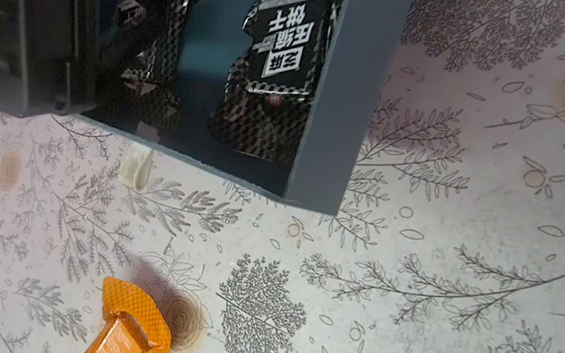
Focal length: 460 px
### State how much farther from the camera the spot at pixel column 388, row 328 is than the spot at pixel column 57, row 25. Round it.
11 centimeters

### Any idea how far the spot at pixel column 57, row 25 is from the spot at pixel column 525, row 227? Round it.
23 centimeters

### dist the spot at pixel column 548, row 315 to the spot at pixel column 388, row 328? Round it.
7 centimeters

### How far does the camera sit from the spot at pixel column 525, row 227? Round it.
26 centimeters

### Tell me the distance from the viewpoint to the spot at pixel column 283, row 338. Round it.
29 centimeters

